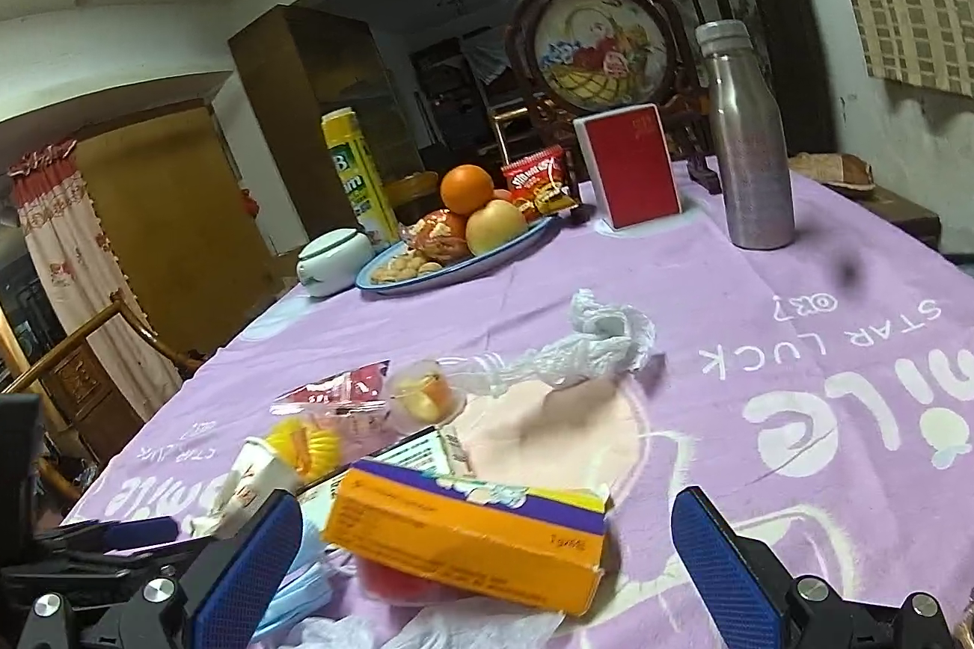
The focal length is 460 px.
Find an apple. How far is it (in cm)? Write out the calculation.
Pixel: (496, 224)
Edge pixels: (465, 239), (520, 210)
Size in pixels = √((520 - 465)² + (239 - 210)²) = 62 px
Physical size ≈ 7.8 cm
Distance from the camera = focal length × physical size / size in pixels = 460 × 7.8 / 62 = 57.9 cm
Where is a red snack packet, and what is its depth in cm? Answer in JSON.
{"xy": [538, 184], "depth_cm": 60.4}
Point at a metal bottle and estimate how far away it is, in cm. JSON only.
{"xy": [746, 120], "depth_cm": 32.0}
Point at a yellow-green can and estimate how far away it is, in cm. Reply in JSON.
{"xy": [342, 133], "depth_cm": 68.6}
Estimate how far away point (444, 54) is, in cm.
451.5
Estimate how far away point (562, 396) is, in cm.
29.1
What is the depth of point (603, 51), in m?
0.525
